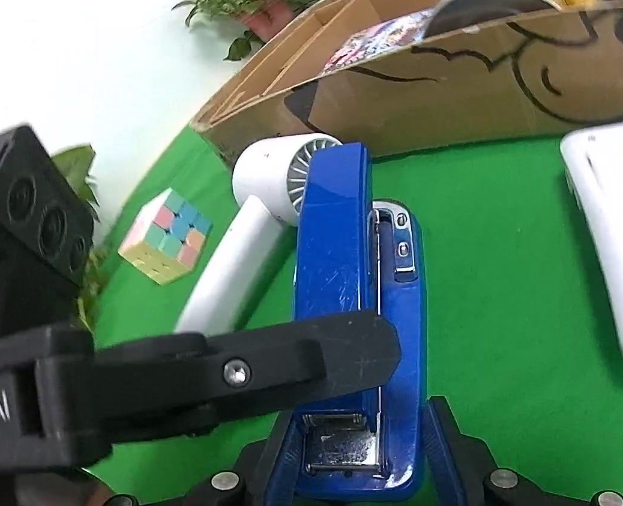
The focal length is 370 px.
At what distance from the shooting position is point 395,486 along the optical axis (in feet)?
0.326

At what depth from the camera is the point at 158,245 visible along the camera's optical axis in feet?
0.959

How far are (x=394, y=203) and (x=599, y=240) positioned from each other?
3.64 inches

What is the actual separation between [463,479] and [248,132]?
0.246 m

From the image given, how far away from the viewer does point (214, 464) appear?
0.168 meters

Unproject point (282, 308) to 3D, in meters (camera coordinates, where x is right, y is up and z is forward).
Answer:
(-0.016, -0.031, 0.205)

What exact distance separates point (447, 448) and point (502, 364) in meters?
0.047

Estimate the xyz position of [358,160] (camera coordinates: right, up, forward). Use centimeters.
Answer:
(1.8, 3.7, 14.4)

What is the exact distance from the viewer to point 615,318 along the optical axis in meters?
0.081

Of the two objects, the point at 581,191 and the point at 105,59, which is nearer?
the point at 581,191

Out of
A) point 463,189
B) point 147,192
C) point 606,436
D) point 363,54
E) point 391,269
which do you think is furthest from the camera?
point 147,192

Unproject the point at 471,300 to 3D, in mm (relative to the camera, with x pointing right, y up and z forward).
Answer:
(63, -18, 136)

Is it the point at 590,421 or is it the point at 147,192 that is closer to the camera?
the point at 590,421

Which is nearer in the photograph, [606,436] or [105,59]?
[606,436]

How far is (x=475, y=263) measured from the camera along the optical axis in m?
0.145

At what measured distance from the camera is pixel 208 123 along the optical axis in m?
0.286

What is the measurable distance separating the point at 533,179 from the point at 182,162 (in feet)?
1.886

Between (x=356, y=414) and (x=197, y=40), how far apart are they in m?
1.113

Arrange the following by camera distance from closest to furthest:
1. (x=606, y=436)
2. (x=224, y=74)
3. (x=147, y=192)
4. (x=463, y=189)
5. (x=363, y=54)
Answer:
1. (x=606, y=436)
2. (x=463, y=189)
3. (x=363, y=54)
4. (x=147, y=192)
5. (x=224, y=74)

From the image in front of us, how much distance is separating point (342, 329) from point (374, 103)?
0.492 ft

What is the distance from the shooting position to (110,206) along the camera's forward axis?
0.777 meters

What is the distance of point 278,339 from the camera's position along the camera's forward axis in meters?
0.079

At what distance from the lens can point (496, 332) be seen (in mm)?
121
